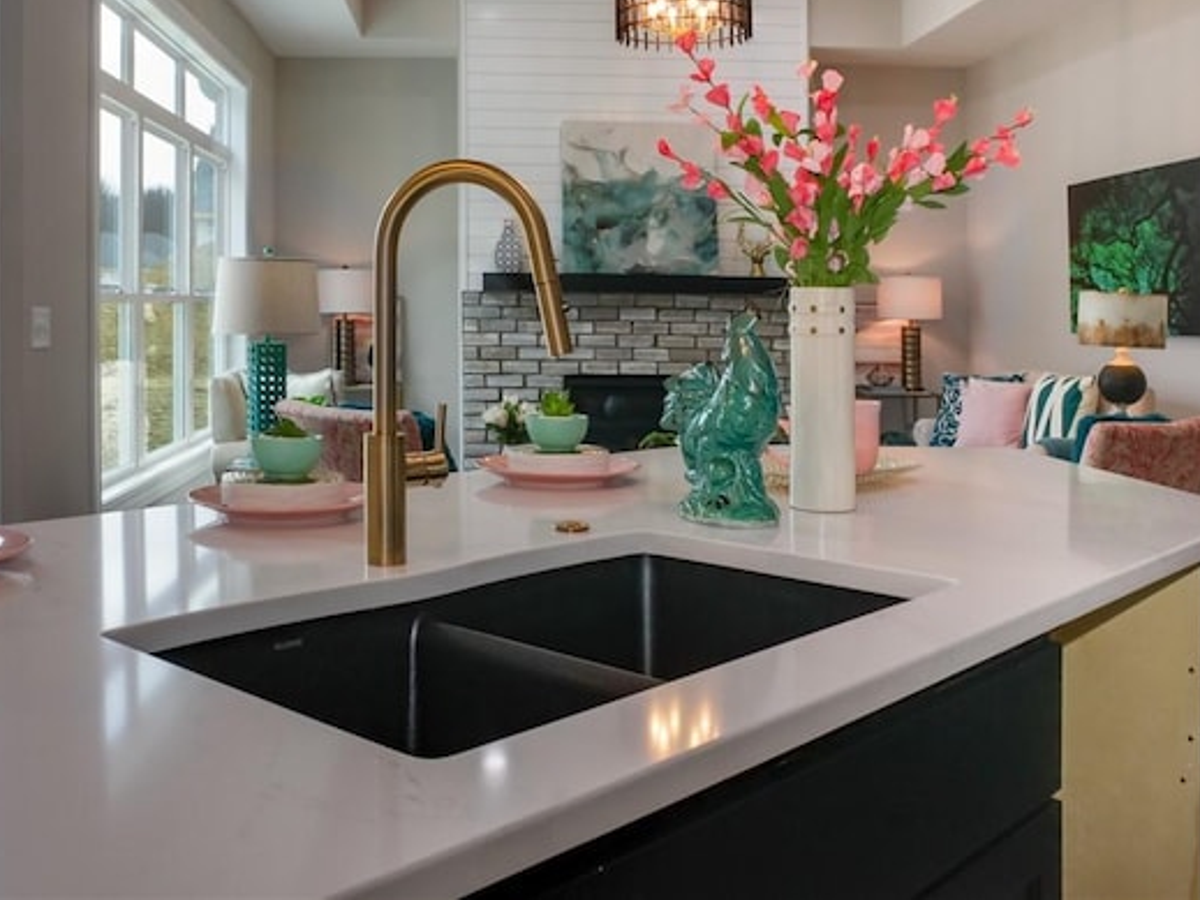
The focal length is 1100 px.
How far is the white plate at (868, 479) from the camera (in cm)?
180.4
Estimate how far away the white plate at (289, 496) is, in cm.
140.3
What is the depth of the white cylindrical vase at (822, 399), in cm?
155.1
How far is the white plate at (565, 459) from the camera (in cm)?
177.4
